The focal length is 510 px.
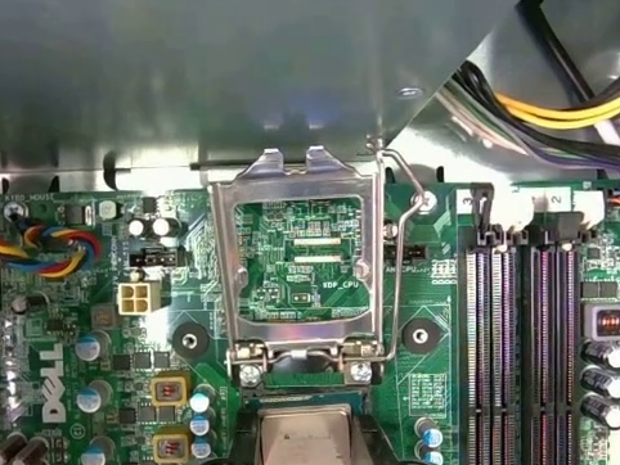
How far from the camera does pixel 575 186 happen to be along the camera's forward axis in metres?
0.171

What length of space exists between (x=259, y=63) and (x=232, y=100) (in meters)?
0.021

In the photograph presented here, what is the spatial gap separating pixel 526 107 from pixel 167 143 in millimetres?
99

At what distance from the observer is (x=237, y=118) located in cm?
11.4

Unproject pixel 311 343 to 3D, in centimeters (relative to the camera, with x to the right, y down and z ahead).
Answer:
(0.1, 3.5, 15.9)

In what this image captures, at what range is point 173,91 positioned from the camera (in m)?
0.093

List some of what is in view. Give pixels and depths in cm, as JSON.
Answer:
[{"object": "green motherboard", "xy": [72, 341], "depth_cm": 16.2}, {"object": "cpu", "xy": [309, 456], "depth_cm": 15.5}]

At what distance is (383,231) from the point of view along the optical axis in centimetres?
15.3

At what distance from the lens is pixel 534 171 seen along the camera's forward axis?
17.6 centimetres

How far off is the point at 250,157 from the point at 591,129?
113 mm

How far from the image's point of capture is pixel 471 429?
0.533 ft

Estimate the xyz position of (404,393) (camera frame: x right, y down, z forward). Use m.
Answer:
(0.031, 0.053, 0.165)

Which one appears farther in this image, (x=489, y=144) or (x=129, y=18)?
(x=489, y=144)

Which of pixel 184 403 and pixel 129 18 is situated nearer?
pixel 129 18

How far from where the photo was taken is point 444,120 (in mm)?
177

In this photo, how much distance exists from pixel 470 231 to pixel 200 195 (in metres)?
0.087

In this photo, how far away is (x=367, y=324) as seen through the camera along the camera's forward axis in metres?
0.160

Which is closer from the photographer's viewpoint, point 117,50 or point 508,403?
point 117,50
